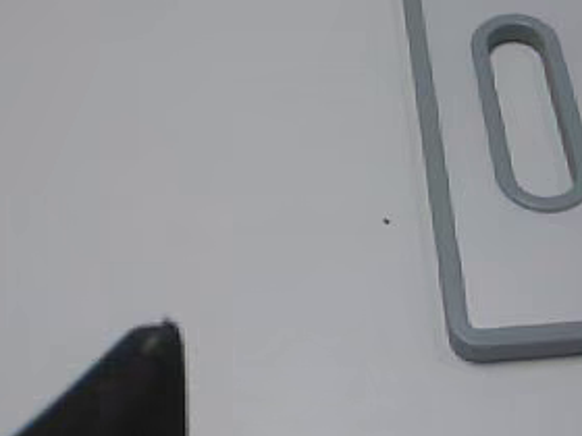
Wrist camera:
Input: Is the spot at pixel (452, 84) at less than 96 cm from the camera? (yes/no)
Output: Yes.
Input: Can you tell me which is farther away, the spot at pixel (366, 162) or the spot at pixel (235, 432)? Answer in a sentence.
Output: I'd go with the spot at pixel (366, 162).
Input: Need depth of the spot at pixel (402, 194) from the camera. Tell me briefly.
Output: 41.6 cm, roughly.
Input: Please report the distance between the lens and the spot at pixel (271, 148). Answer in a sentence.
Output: Its depth is about 44.0 cm.
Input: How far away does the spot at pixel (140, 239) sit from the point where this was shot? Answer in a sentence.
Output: The depth is 42.0 cm.
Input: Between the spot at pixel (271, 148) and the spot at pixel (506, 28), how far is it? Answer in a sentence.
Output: The distance is about 12.3 cm.
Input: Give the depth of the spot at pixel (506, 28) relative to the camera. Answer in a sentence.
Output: It's 45.8 cm away.
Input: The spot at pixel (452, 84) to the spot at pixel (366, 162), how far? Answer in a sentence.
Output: I get 5.5 cm.
